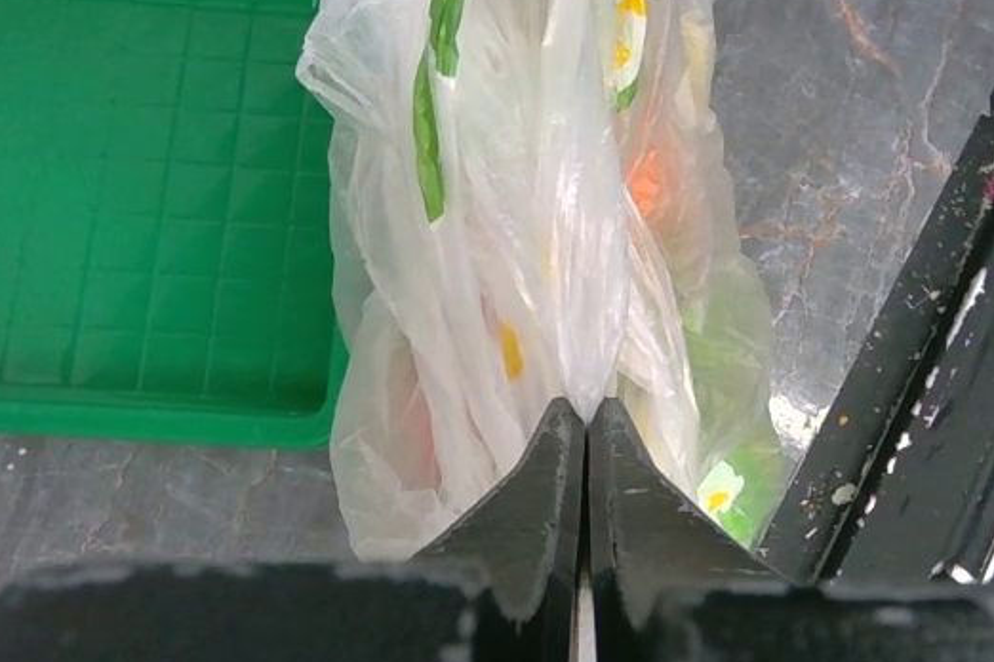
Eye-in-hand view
The bag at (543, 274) sits 3.0 centimeters from the gripper's fingertips.
